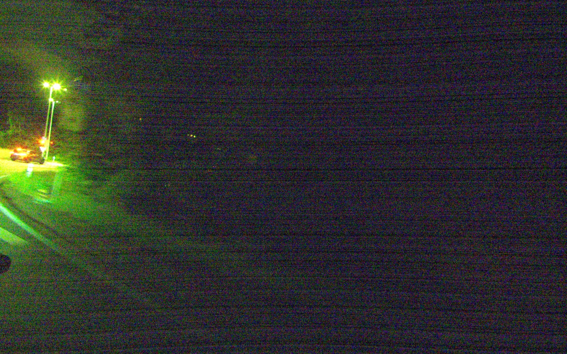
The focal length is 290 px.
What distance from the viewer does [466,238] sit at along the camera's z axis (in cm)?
405

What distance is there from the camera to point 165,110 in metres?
9.46

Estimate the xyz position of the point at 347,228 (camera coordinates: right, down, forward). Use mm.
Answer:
(1210, 811, 5605)

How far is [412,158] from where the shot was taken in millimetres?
5602

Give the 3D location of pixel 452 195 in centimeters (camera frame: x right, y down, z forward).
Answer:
(246, 15, 428)

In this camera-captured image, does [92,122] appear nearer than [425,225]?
No

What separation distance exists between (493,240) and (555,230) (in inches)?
30.7

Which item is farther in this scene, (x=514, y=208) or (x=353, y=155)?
(x=353, y=155)

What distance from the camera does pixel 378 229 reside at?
5509 mm

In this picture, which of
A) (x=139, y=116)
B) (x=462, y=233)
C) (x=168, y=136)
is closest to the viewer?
(x=462, y=233)

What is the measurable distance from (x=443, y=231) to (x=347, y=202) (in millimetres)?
1979

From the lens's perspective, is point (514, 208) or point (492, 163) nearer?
point (514, 208)

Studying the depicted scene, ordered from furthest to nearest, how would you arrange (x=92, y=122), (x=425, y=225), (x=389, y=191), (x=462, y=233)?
1. (x=92, y=122)
2. (x=389, y=191)
3. (x=425, y=225)
4. (x=462, y=233)

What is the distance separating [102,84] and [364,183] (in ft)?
38.7

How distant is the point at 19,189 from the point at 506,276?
53.7ft

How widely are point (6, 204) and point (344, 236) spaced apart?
9095 millimetres

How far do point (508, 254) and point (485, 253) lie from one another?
0.98ft

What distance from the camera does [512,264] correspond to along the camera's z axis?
4627mm

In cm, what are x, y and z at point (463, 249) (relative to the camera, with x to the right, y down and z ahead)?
(353, 124, 577)

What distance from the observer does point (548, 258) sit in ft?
13.7

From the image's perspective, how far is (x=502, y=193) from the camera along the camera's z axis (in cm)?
507

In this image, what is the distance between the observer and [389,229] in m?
5.38

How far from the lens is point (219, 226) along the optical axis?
7.44 meters
